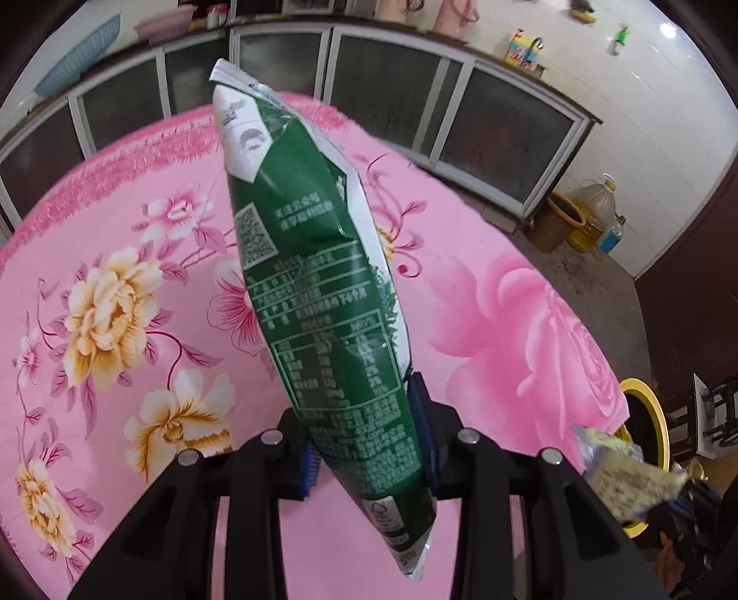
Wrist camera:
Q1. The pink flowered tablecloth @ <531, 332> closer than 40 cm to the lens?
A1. yes

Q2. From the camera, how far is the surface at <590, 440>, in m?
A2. 0.193 m.

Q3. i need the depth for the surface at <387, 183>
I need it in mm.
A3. Its depth is about 322 mm.

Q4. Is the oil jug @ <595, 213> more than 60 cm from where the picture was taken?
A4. yes

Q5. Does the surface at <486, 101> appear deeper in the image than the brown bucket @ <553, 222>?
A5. no

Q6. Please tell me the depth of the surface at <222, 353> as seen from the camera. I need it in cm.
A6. Roughly 18.2 cm from the viewpoint.

